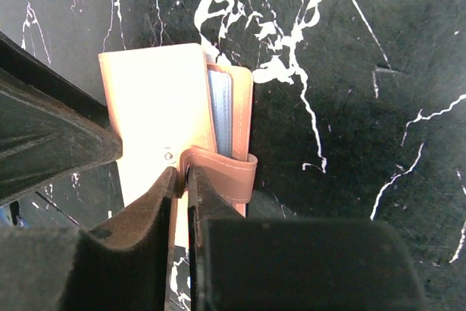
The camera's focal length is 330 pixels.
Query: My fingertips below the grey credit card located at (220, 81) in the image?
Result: yes
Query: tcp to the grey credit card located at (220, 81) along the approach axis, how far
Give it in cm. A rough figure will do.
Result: approximately 3 centimeters
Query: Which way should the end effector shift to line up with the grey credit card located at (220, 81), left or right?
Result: right
